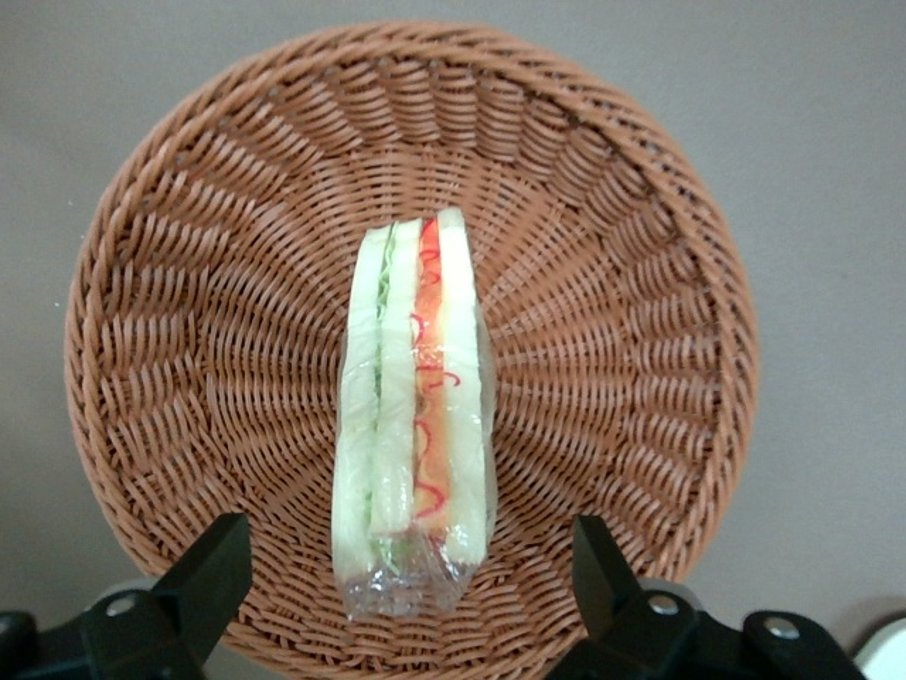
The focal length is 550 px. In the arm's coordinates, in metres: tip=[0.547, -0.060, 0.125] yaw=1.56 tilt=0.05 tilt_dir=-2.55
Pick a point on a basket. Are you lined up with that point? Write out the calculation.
Basket: at (609, 356)
Spot straight below the gripper: (416, 522)
Gap right in the image ≈ 0.085 m
Gap up in the image ≈ 0.034 m
Image right, in the arm's axes = (cos(yaw), sin(yaw)) = (cos(1.56), sin(1.56)) = (0.011, 1.000)
Image up, in the arm's axes = (-sin(yaw), cos(yaw)) = (-1.000, 0.011)
Move = gap right * image right + gap up * image up = 0.085 * (0.011, 1.000) + 0.034 * (-1.000, 0.011) = (-0.033, 0.085) m
New position = tip + move = (0.547, -0.060) + (-0.033, 0.085) = (0.514, 0.025) m
Length of the move = sqrt((-0.033)^2 + 0.085^2) = 0.091 m
Lined up (within 0.02 m)? 0.091 >= 0.02, so no
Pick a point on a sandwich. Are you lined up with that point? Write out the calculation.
Sandwich: at (414, 411)
Spot straight below the gripper: (416, 522)
Gap right in the image ≈ -0.002 m
Gap up in the image ≈ 0.029 m
Image right, in the arm's axes = (cos(yaw), sin(yaw)) = (cos(1.56), sin(1.56)) = (0.011, 1.000)
Image up, in the arm's axes = (-sin(yaw), cos(yaw)) = (-1.000, 0.011)
Move = gap right * image right + gap up * image up = -0.002 * (0.011, 1.000) + 0.029 * (-1.000, 0.011) = (-0.029, -0.002) m
New position = tip + move = (0.547, -0.060) + (-0.029, -0.002) = (0.518, -0.062) m
Length of the move = sqrt((-0.029)^2 + (-0.002)^2) = 0.029 m
Lined up (within 0.02 m)? 0.029 >= 0.02, so no
